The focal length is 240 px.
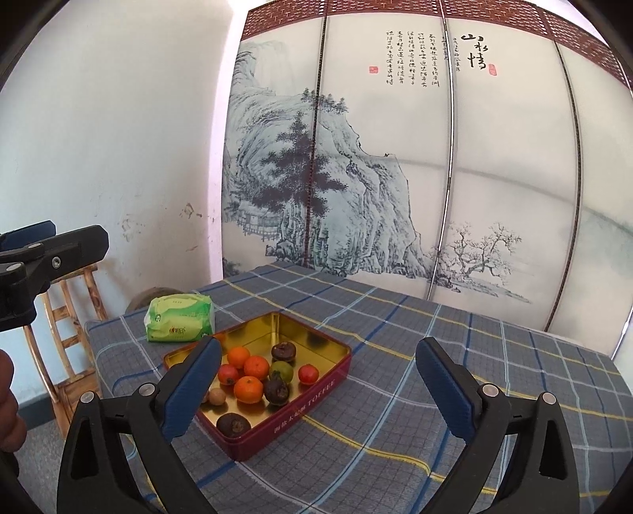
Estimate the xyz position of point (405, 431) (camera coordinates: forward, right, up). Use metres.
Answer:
(0.254, 0.117, -0.217)

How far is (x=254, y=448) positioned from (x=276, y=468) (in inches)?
1.33

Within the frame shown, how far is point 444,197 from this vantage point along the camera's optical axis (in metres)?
0.702

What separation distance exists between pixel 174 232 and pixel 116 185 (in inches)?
15.10

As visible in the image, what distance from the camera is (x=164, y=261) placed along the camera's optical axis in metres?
0.994

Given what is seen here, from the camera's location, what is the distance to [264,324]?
0.437 m

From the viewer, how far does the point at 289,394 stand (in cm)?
31.5

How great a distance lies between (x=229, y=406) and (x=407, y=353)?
0.333 m

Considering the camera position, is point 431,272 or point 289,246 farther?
point 289,246

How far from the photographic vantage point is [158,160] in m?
0.834

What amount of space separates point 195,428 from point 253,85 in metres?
1.224

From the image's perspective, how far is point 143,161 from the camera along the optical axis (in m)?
0.770

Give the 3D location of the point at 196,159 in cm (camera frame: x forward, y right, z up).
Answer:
(99.7, -59.1, 52.9)

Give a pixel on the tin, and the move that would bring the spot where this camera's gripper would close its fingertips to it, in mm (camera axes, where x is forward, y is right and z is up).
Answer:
[301, 407], offset (138, -21, -137)

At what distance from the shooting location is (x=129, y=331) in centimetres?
37.7

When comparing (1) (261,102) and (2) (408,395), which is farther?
(1) (261,102)

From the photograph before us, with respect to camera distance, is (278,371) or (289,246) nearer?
(278,371)

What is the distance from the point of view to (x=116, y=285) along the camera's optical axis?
787 mm
